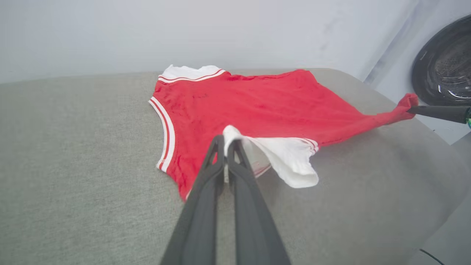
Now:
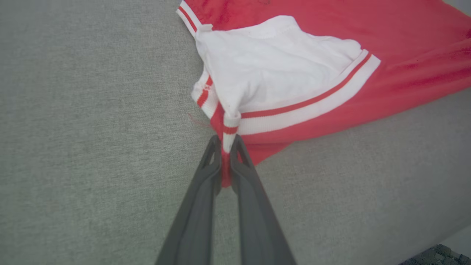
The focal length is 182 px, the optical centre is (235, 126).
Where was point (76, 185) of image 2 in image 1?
out of view
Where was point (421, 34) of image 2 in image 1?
[318, 122]
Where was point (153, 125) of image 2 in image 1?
[129, 216]
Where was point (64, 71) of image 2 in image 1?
[59, 180]
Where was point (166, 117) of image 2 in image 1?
[139, 208]
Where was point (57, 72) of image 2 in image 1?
[53, 180]
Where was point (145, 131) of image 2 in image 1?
[123, 221]
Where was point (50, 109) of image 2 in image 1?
[46, 212]
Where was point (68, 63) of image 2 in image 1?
[62, 173]
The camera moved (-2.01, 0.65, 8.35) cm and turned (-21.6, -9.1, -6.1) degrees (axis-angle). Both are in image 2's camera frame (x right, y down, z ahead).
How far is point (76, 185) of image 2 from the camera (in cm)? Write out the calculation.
Same point in image 1: out of view, so can't triangulate
Estimated depth ~ 12.5 cm
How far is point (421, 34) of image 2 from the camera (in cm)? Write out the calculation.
Same point in image 1: (318, 122)
Lens distortion: too large to triangulate
Estimated depth ~ 23.0 cm
